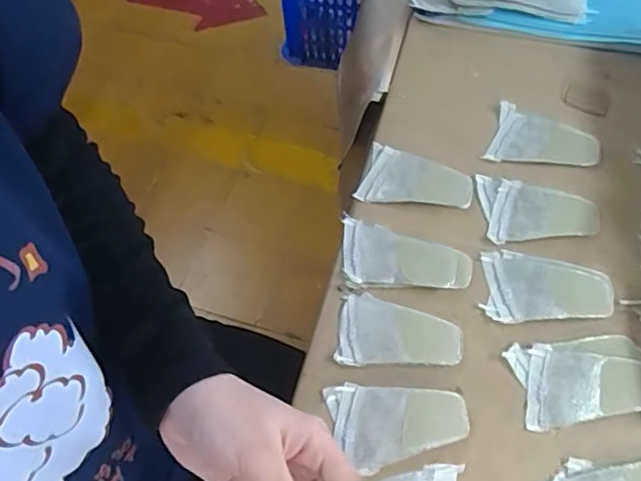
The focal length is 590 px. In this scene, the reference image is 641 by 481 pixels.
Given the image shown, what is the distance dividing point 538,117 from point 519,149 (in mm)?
45

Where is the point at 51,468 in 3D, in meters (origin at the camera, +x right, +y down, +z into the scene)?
(-0.146, 0.124, 0.320)

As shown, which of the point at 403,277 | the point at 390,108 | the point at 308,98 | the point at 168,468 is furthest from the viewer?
the point at 308,98

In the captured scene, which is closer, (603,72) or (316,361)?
(316,361)

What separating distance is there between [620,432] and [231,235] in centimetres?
108.2

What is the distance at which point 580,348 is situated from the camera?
0.436 metres

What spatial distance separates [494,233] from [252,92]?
1.120 meters

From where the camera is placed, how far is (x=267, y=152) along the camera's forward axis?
142.7 cm

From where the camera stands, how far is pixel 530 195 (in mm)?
510

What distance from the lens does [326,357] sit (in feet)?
1.464

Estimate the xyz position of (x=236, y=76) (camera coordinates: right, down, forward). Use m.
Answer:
(-0.219, -0.429, 1.529)

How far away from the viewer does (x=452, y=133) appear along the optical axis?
56.0 cm

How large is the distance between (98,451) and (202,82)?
51.93 inches

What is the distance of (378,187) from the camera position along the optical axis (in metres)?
0.520

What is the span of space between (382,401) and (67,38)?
31.1 centimetres

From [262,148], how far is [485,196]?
977 millimetres

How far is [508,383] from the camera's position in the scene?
17.04 inches

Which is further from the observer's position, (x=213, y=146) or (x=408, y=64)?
(x=213, y=146)

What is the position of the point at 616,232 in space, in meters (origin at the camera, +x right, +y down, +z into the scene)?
(0.252, -0.007, 0.499)

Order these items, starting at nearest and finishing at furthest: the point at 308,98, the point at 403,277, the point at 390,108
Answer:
the point at 403,277
the point at 390,108
the point at 308,98

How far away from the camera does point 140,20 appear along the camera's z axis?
1630 millimetres

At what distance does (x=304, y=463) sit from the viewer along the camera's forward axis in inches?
12.46
